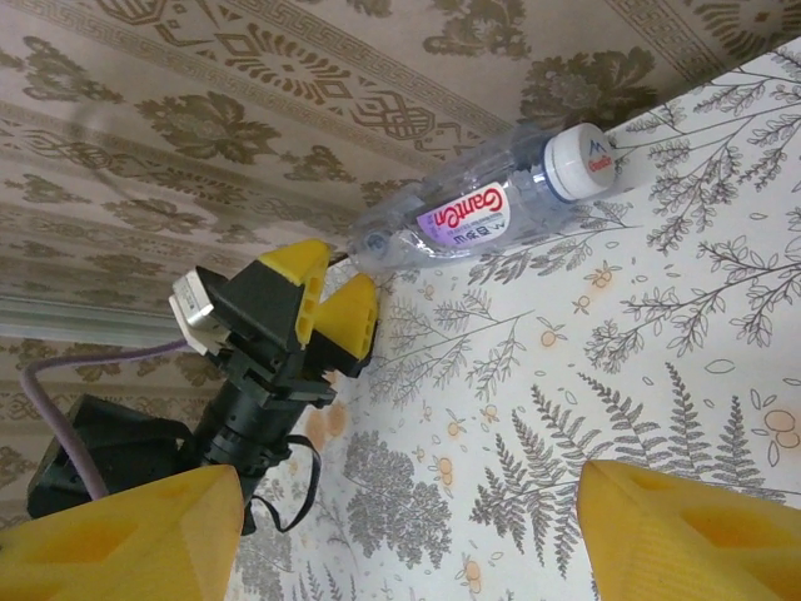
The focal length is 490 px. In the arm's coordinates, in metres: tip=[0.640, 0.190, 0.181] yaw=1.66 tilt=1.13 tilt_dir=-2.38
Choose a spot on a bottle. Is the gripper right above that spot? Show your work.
Bottle: at (507, 193)
Spot straight below the gripper: (742, 473)
Error right in the image: about -0.049 m
Error up in the image: about 0.126 m
Image right, in the arm's axes = (cos(yaw), sin(yaw)) = (cos(1.66), sin(1.66)) = (-0.089, 0.996)
Image up, in the arm's axes = (-sin(yaw), cos(yaw)) = (-0.996, -0.089)
Move = error right * image right + error up * image up = -0.049 * (-0.089, 0.996) + 0.126 * (-0.996, -0.089) = (-0.121, -0.060) m
Goal = tip + move = (0.640, 0.190) + (-0.121, -0.060) = (0.519, 0.130) m
Distance to move = sqrt((-0.121)^2 + (-0.060)^2) = 0.135 m
Lined up (within 0.02 m)? 0.135 >= 0.02, so no
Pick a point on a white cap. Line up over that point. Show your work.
White cap: at (580, 159)
Spot straight below the gripper: (742, 473)
Error right in the image: about -0.014 m
Error up in the image: about 0.127 m
Image right, in the arm's axes = (cos(yaw), sin(yaw)) = (cos(1.66), sin(1.66)) = (-0.089, 0.996)
Image up, in the arm's axes = (-sin(yaw), cos(yaw)) = (-0.996, -0.089)
Move = error right * image right + error up * image up = -0.014 * (-0.089, 0.996) + 0.127 * (-0.996, -0.089) = (-0.125, -0.025) m
Goal = tip + move = (0.640, 0.190) + (-0.125, -0.025) = (0.515, 0.165) m
Distance to move = sqrt((-0.125)^2 + (-0.025)^2) = 0.127 m
Lined up already (within 0.02 m)? 0.127 >= 0.02, so no
